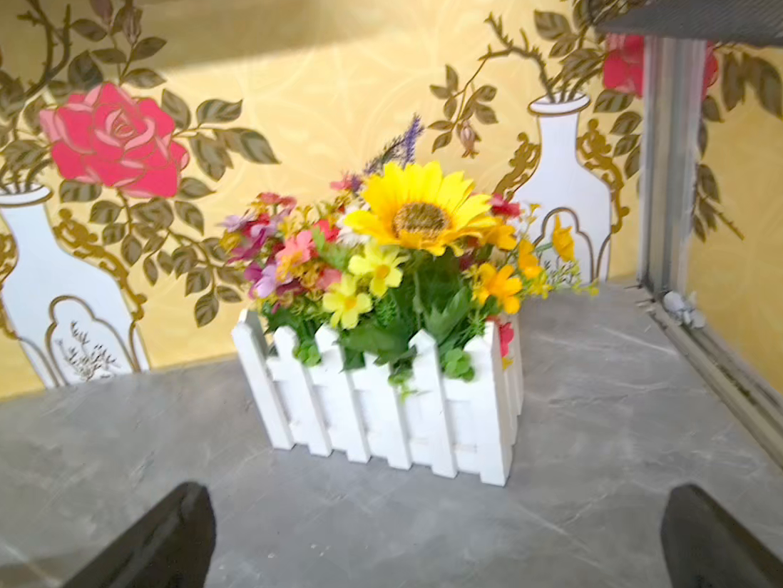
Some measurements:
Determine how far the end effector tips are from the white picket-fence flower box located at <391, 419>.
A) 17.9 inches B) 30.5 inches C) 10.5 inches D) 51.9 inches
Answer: C) 10.5 inches
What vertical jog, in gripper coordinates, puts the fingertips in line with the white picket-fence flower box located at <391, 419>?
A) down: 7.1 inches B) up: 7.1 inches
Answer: A) down: 7.1 inches
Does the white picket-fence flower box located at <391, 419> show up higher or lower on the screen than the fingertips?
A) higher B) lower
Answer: A) higher
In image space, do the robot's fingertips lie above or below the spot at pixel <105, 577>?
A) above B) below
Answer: A) above
